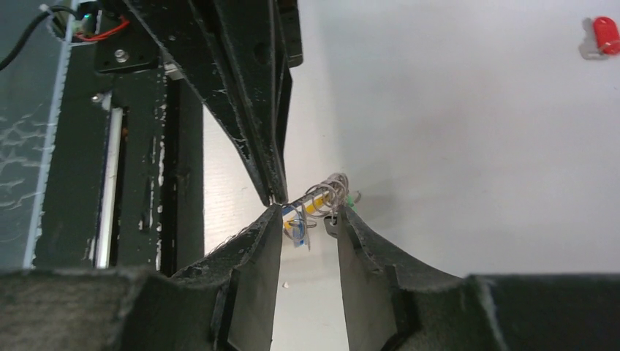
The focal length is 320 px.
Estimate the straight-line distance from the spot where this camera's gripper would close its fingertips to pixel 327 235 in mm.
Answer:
132

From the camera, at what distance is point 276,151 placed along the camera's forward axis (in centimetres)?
15.4

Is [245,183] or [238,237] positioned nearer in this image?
[238,237]

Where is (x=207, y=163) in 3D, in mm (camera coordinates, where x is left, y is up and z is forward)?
(104, 12, 308)

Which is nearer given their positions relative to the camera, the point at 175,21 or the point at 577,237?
the point at 175,21

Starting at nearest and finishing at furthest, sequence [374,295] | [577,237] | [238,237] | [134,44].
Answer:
[374,295], [238,237], [577,237], [134,44]

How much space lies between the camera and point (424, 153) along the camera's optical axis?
0.295m

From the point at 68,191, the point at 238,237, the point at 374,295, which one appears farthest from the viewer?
the point at 68,191

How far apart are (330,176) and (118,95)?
0.819ft

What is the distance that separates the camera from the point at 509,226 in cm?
26.8

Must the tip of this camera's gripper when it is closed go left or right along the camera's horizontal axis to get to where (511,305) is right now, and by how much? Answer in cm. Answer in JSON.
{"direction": "right", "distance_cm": 2.2}

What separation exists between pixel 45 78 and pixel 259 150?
35.5 centimetres

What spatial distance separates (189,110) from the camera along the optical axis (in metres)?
0.338

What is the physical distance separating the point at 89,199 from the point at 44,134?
0.100m

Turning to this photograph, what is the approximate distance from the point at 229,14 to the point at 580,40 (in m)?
0.381

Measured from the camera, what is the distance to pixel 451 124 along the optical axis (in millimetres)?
303

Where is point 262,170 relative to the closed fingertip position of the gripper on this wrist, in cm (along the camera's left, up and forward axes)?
(2.3, 2.0, 0.8)

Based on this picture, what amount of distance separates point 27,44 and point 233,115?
0.402 metres

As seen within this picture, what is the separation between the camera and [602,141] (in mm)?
286

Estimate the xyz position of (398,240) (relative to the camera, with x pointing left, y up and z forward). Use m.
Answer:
(-0.073, -0.056, 0.271)

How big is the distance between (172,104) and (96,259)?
169 mm

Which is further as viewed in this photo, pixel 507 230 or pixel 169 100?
pixel 169 100

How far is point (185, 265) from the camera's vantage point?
284mm

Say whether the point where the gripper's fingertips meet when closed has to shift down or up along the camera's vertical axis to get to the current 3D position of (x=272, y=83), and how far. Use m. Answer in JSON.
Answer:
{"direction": "up", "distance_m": 0.057}

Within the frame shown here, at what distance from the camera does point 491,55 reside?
1.065 ft

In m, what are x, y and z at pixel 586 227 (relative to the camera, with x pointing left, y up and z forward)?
(-0.231, -0.043, 0.264)

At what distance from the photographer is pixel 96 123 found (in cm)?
32.7
